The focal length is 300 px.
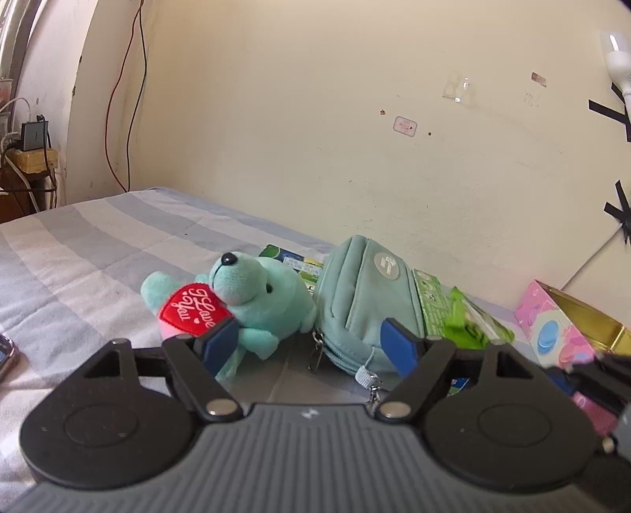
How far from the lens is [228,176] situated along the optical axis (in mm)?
503

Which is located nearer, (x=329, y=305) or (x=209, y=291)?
(x=209, y=291)

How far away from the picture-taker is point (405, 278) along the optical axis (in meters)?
0.333

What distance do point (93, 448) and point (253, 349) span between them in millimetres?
133

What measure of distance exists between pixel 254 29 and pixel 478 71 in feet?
1.248

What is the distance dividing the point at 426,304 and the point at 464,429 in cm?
25.4

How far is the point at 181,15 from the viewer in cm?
41.0

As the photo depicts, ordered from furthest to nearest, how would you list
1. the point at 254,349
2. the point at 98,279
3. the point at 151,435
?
the point at 98,279 → the point at 254,349 → the point at 151,435

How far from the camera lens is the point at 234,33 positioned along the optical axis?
1.336 feet

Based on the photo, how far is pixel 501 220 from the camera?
0.401 meters

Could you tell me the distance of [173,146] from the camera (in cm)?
51.2

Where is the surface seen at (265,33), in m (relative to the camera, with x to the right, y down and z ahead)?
(-0.072, -0.377, 0.397)

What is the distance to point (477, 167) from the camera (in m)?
0.387

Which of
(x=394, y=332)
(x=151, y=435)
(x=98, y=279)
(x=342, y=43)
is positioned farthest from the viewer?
(x=342, y=43)

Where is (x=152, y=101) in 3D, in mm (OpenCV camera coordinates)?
(-324, -318, 491)

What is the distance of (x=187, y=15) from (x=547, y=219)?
77.3 centimetres

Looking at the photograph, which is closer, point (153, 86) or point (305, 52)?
point (305, 52)

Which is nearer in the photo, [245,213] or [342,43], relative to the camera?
[342,43]

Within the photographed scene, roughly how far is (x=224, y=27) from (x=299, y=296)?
513 millimetres

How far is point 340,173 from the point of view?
1.479 feet

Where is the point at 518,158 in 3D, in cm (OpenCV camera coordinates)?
(33.3, -15.0, 36.0)

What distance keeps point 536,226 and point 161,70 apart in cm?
76.2

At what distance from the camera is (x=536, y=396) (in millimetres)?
50
